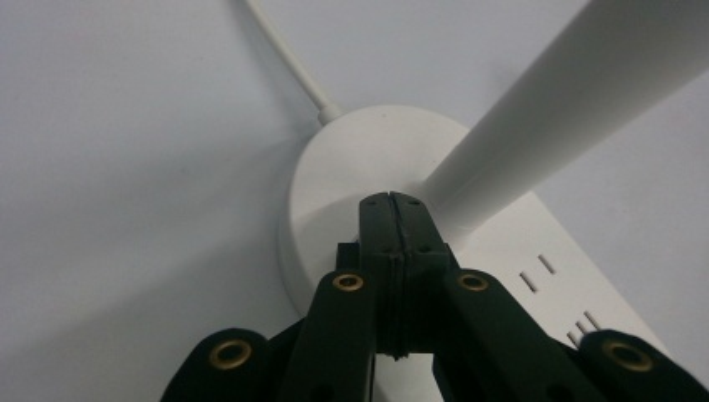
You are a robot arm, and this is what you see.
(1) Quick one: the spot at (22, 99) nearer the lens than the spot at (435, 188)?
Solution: No.
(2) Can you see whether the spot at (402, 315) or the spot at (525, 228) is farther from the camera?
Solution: The spot at (525, 228), by depth.
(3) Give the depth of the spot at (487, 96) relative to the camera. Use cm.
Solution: The depth is 21.6 cm.
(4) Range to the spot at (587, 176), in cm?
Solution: It's roughly 21.2 cm from the lens.
